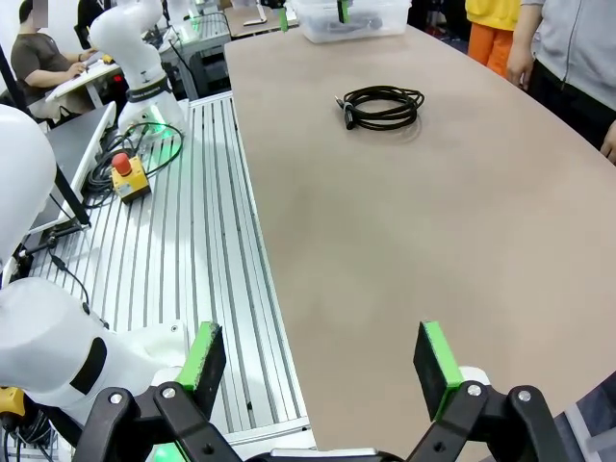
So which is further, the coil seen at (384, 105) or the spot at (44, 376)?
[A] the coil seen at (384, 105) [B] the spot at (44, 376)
A

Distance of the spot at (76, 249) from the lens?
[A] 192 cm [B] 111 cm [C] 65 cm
C

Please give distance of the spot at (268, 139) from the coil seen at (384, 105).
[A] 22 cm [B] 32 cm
A

